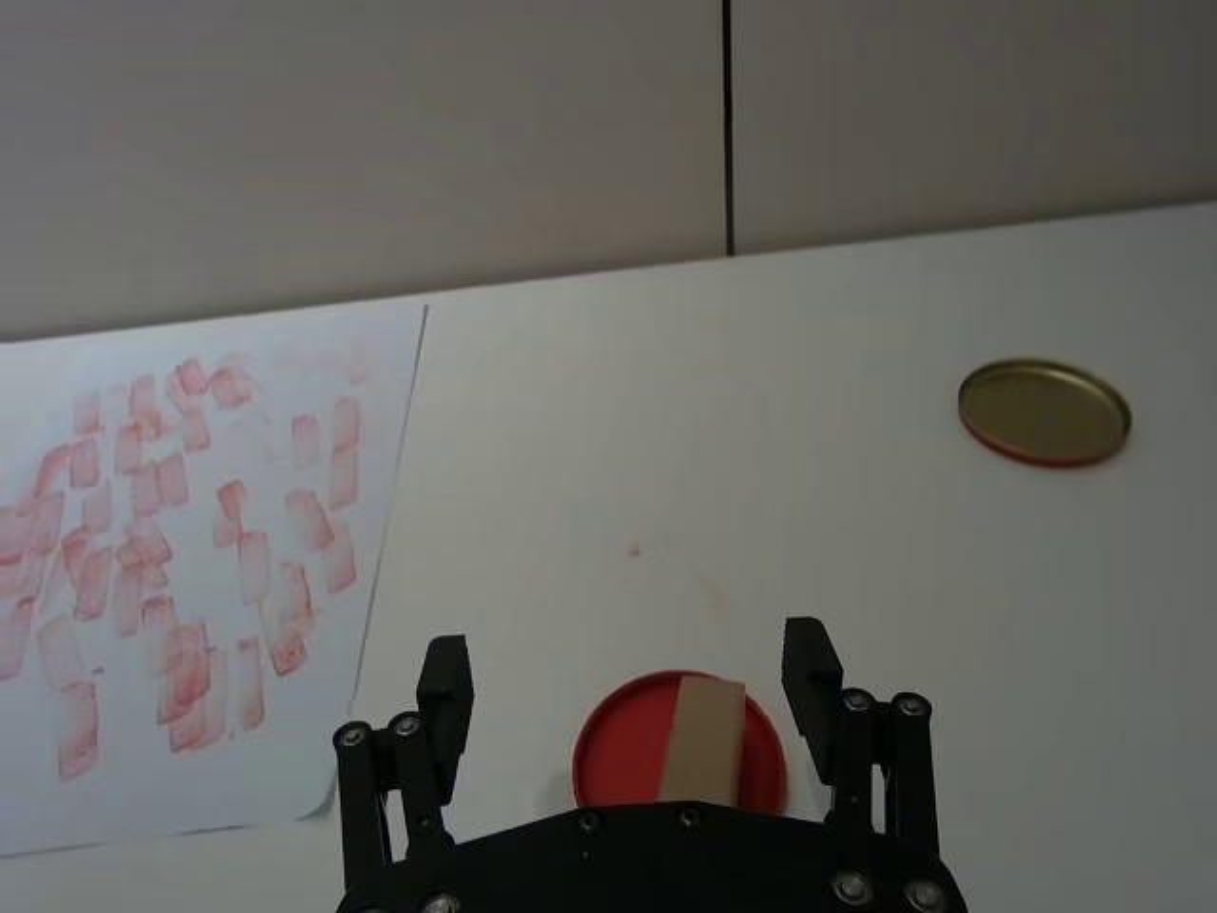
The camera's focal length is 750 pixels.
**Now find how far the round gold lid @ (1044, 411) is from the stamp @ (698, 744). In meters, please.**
Around 0.221 metres

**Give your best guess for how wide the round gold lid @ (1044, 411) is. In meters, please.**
Around 0.068 metres

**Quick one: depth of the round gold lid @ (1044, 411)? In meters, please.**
Around 0.321 metres

